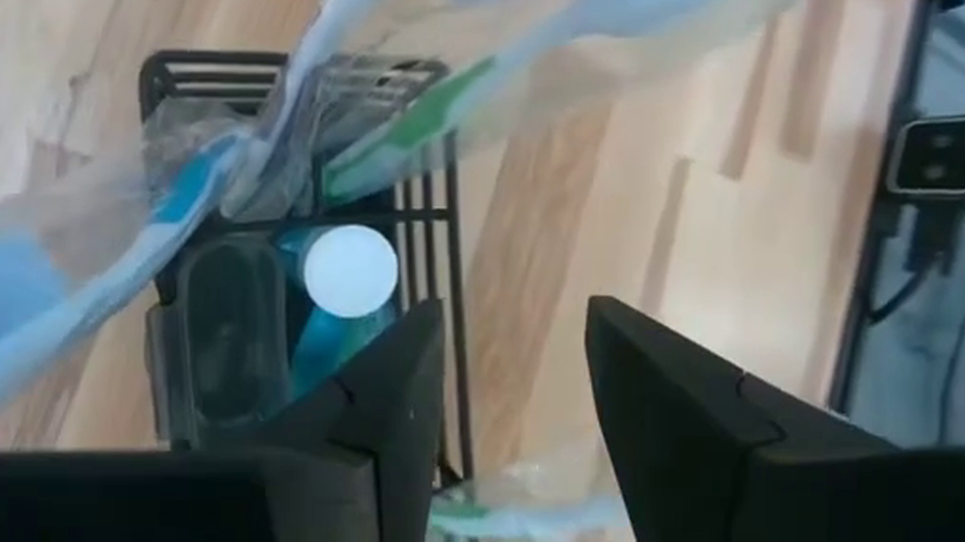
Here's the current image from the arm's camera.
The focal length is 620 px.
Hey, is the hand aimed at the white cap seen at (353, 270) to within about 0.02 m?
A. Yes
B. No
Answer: B
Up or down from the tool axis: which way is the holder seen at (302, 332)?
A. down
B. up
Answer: A
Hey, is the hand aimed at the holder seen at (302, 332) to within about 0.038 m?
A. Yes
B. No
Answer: B
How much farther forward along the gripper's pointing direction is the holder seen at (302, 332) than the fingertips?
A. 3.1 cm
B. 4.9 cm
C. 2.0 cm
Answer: A
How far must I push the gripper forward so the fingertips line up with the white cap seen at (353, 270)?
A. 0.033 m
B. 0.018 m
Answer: A
